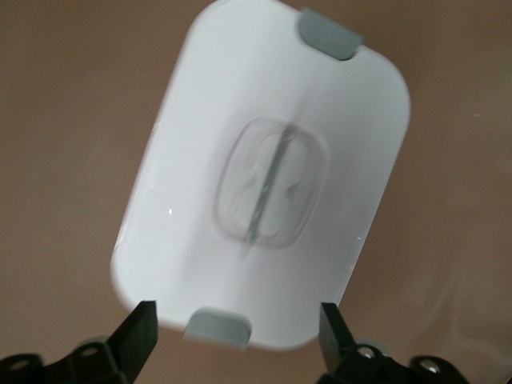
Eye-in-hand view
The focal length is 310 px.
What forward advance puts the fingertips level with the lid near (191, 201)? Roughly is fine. 5 inches
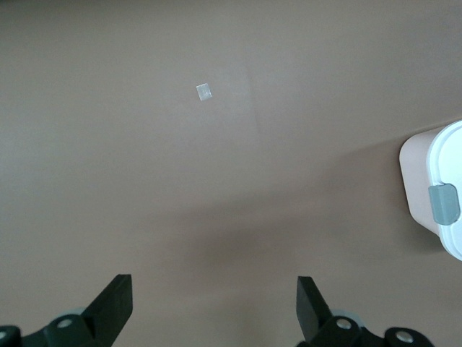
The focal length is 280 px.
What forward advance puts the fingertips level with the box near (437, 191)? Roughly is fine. 11 inches
